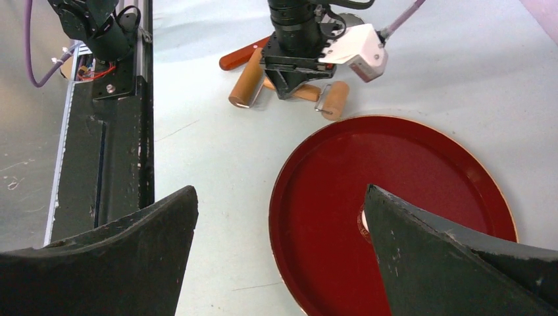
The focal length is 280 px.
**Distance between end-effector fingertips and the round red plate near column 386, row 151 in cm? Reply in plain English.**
The gap is 30.8 centimetres.

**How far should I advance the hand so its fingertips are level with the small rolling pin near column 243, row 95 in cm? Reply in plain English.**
Looks like 27.6 centimetres.

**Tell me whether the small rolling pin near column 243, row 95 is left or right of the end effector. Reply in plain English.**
Should be left.

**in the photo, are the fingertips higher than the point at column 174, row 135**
No.

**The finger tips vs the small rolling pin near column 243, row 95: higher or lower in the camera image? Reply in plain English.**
The finger tips are lower in the camera image.

